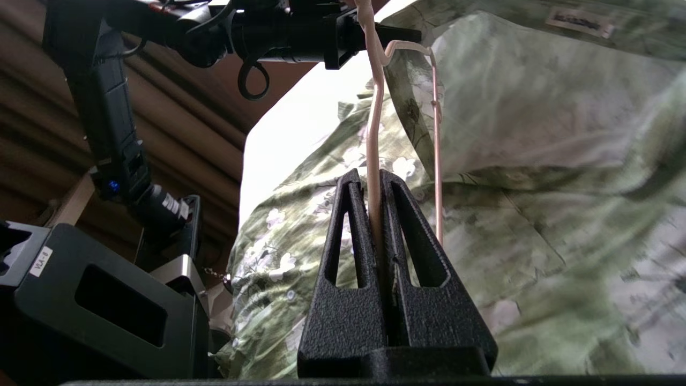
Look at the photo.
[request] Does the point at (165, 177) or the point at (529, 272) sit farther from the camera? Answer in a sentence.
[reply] Out of the point at (165, 177) and the point at (529, 272), the one further from the camera is the point at (165, 177).
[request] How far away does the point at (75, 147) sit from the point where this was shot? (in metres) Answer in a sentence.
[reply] The depth of the point at (75, 147) is 1.443 meters.
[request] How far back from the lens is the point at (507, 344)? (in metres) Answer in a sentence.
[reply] From where the picture was taken, the point at (507, 344) is about 0.267 meters away.
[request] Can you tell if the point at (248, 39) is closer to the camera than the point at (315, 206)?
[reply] yes
